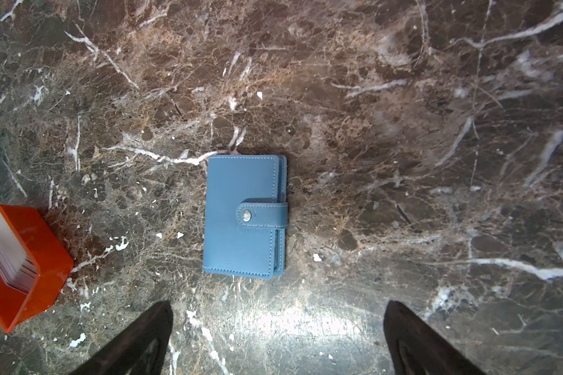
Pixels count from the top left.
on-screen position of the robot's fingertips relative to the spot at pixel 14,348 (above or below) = above
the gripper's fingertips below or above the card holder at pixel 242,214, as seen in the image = below
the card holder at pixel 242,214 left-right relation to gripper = left
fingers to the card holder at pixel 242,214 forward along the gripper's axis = 0.105 meters
